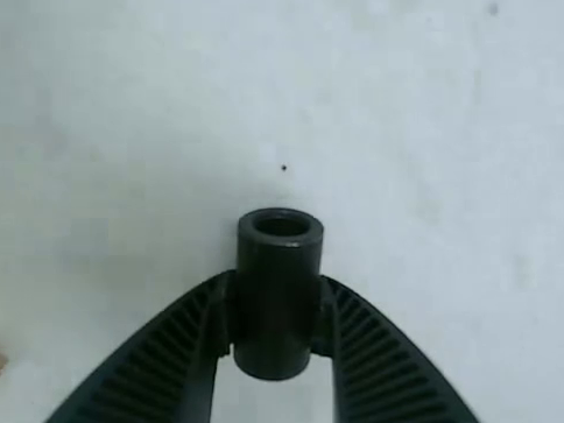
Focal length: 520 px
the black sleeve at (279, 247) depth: 11.5 centimetres.
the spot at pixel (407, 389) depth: 9.3 centimetres.
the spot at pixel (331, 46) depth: 13.2 centimetres.
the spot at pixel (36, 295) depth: 15.5 centimetres.
